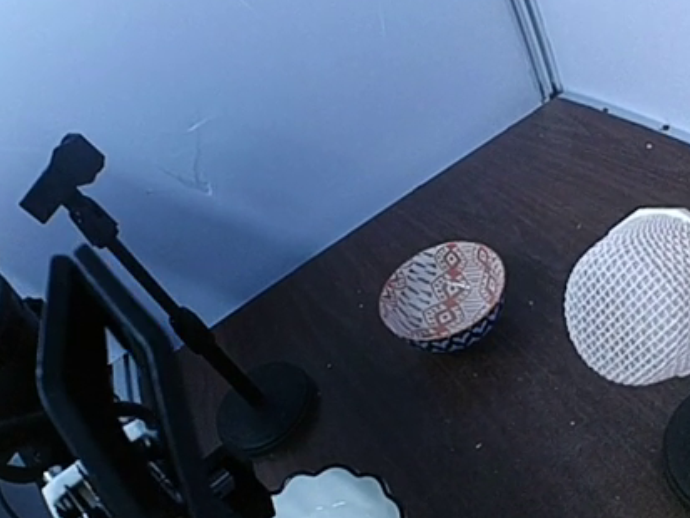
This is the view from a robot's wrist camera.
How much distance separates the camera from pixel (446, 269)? Roughly 54.1 centimeters.
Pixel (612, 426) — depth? 38.0 centimeters or so.
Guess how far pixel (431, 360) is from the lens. 51.2 centimeters.
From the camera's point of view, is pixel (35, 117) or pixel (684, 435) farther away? I think pixel (35, 117).
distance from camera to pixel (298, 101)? I'd estimate 69.4 centimeters.
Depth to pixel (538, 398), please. 42.8 centimeters from the camera.
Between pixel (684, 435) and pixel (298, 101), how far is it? Straight line: 56.5 centimeters.
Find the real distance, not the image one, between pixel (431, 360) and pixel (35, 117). It comes to 50.9 centimeters.
